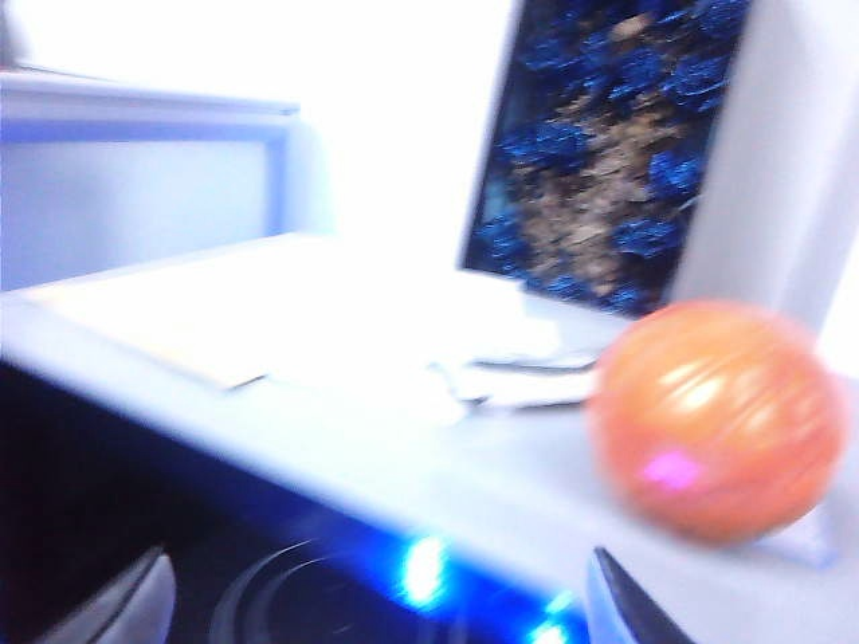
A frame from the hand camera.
Compute the depth of the orange at (718,417) in camera coordinates.
173 millimeters
For the next grasp on the orange at (718,417), shift left or shift right?
right
